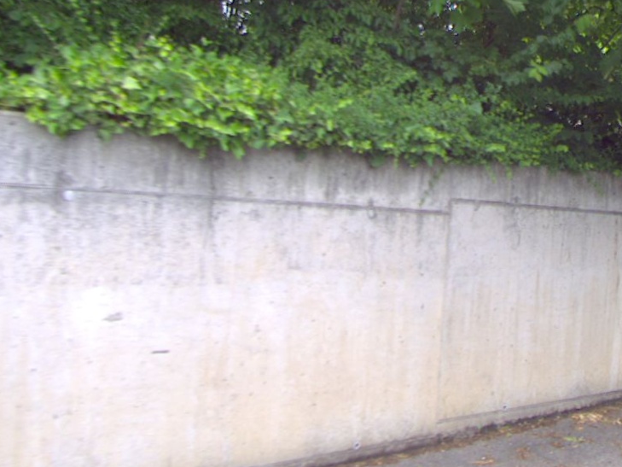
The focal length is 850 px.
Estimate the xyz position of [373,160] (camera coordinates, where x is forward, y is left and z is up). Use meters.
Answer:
(4.28, -0.32, 0.36)

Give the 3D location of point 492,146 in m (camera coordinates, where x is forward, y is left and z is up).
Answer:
(4.70, -1.03, 0.47)

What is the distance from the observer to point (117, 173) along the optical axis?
3.49 meters

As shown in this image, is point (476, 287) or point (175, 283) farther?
point (476, 287)

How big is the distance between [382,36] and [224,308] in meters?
2.19

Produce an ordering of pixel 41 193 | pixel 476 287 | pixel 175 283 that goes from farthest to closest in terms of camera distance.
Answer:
pixel 476 287, pixel 175 283, pixel 41 193

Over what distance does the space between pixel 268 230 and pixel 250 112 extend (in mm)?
541

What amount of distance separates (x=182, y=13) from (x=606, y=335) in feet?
12.2

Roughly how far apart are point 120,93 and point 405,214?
1.65 meters

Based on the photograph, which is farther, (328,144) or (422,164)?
(422,164)

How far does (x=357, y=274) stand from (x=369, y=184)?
443 millimetres

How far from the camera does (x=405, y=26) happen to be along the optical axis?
5579mm

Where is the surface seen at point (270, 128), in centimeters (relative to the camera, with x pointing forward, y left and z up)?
(384, 17, 45)

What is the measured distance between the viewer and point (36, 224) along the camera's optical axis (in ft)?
10.9

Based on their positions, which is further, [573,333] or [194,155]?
[573,333]

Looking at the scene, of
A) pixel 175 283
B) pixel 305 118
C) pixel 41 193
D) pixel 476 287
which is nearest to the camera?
pixel 41 193

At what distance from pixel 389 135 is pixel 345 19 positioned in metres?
1.17

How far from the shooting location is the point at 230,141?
3765 mm

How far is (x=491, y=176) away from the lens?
188 inches

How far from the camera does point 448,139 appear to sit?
4.56 meters

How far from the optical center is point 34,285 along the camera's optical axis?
11.0 feet

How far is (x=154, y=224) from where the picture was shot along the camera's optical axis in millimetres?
3604

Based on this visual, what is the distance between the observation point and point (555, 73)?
216 inches
